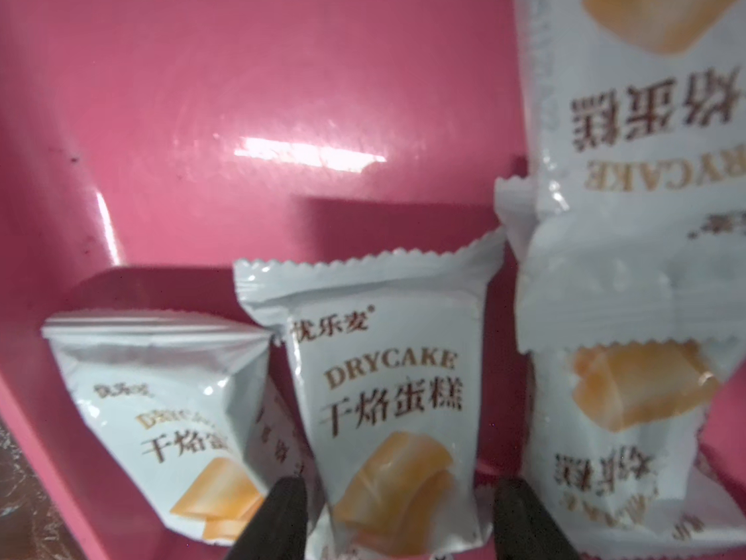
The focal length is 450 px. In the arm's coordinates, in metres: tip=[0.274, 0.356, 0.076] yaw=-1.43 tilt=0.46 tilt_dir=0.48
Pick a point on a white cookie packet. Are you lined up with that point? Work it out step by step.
White cookie packet: pixel (177, 399)
Going straight down, the gripper lands at: (402, 494)
Error right in the image ~ -0.050 m
Error up in the image ~ 0.018 m
Image right, in the arm's axes = (cos(yaw), sin(yaw)) = (cos(-1.43), sin(-1.43)) = (0.140, -0.990)
Image up, in the arm's axes = (-sin(yaw), cos(yaw)) = (0.990, 0.140)
Move = error right * image right + error up * image up = -0.050 * (0.140, -0.990) + 0.018 * (0.990, 0.140) = (0.011, 0.052) m
Target = tip + move = (0.274, 0.356) + (0.011, 0.052) = (0.285, 0.408) m
Length of the move = sqrt(0.011**2 + 0.052**2) = 0.053 m
Lined up (within 0.02 m)? 0.053 >= 0.02, so no
